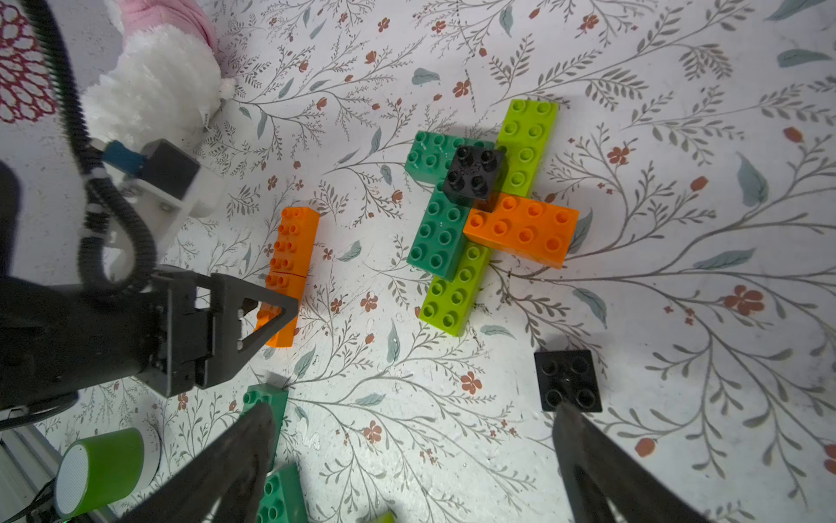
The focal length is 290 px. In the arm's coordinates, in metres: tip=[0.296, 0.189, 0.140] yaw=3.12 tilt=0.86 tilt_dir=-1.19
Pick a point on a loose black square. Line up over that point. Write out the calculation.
Loose black square: at (567, 380)
Going straight down, the gripper lands at: (491, 387)
Offset right in the image ~ 0.049 m
Offset up in the image ~ 0.007 m
Image right, in the arm's axes = (cos(yaw), sin(yaw)) = (cos(3.12), sin(3.12)) = (-1.000, 0.022)
Image up, in the arm's axes = (-sin(yaw), cos(yaw)) = (-0.022, -1.000)
Move = offset right * image right + offset up * image up = 0.049 * (-1.000, 0.022) + 0.007 * (-0.022, -1.000) = (-0.049, -0.006) m
New position = tip + move = (0.296, 0.189) + (-0.049, -0.006) = (0.247, 0.183) m
Length of the move = sqrt((-0.049)**2 + (-0.006)**2) = 0.049 m
Lined up to begin with (within 0.02 m)? 0.049 >= 0.02, so no
